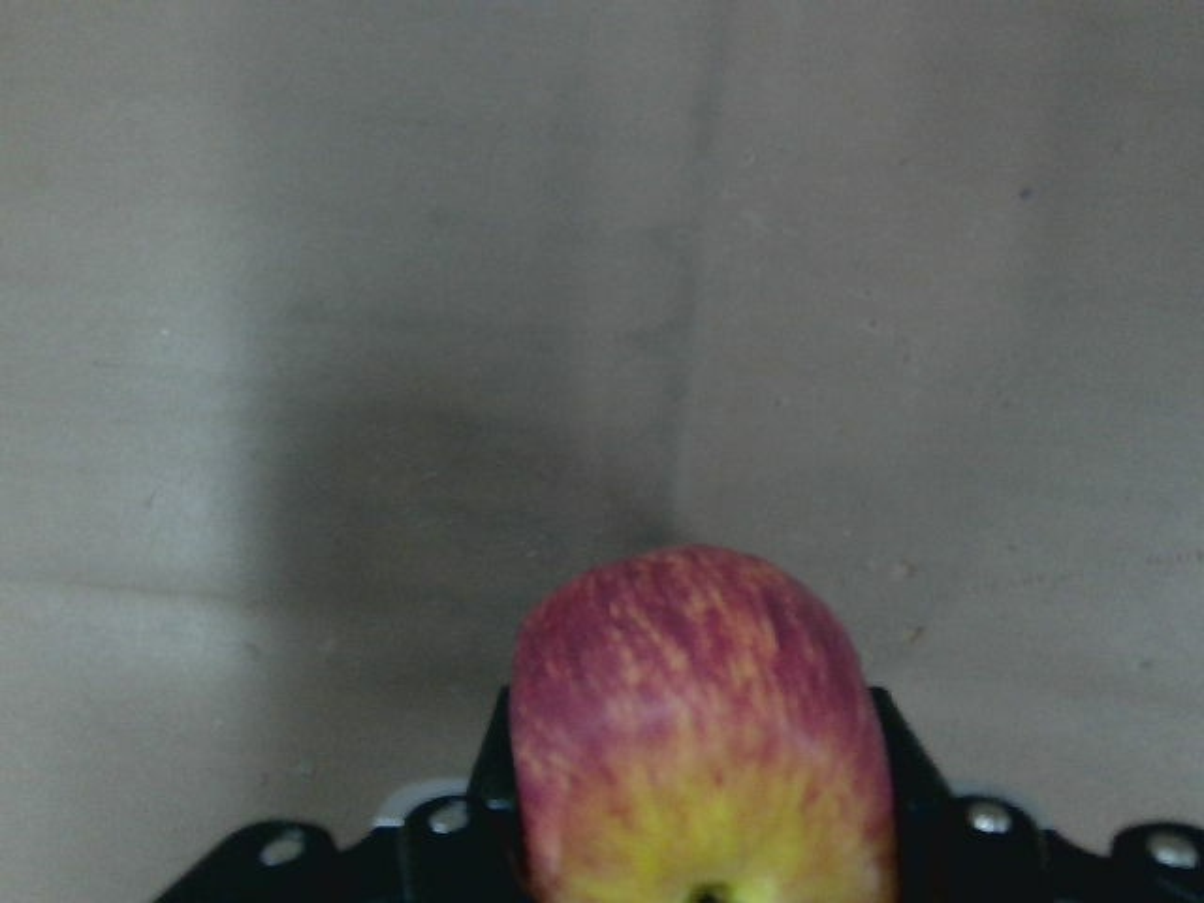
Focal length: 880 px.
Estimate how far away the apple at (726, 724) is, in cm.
12.0
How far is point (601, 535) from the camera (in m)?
0.18
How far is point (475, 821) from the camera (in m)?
0.11
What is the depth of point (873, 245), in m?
0.16
